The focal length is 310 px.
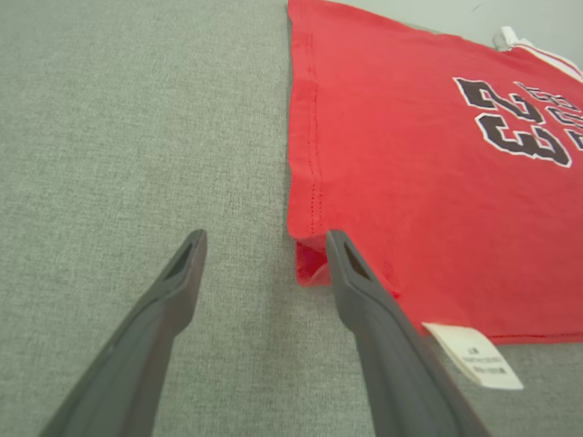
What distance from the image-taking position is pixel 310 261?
14.0cm

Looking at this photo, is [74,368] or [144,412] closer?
[144,412]

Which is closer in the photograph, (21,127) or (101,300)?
(101,300)

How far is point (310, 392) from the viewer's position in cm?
12.3

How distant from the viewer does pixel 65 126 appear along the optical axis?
146mm

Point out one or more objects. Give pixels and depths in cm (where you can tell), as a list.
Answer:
- jersey (425,180): 18.2 cm
- white label (471,357)

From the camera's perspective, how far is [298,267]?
0.14 metres

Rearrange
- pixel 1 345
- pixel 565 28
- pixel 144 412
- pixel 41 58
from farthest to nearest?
1. pixel 565 28
2. pixel 41 58
3. pixel 1 345
4. pixel 144 412

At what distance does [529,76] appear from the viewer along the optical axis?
1.028 feet

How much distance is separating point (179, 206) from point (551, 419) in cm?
20.1

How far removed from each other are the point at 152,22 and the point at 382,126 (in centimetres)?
18.5

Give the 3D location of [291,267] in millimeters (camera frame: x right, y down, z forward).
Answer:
(0, 22, 141)

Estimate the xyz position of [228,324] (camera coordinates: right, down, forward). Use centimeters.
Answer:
(-2.6, 4.4, 12.5)

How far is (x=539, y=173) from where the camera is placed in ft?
0.71

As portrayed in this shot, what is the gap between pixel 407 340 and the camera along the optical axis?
0.07 metres

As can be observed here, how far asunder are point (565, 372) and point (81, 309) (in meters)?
0.23

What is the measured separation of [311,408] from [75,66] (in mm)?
226

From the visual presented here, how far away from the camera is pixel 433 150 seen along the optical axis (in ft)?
0.65
